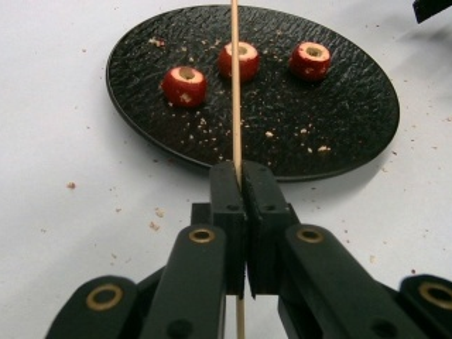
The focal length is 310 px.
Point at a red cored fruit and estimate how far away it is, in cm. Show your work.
Pixel: (184, 81)
Edges: (161, 86), (205, 86)
Size in pixels = 205 - 161 = 44 px
True size ~ 2.9 cm
Distance from the camera = focal length * true size / size in pixels = 310 * 2.9 / 44 = 20.4 cm
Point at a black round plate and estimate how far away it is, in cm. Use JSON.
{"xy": [319, 127], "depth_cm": 20.6}
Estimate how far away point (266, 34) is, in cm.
27.6
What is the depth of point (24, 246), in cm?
14.9
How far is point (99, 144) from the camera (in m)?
0.195
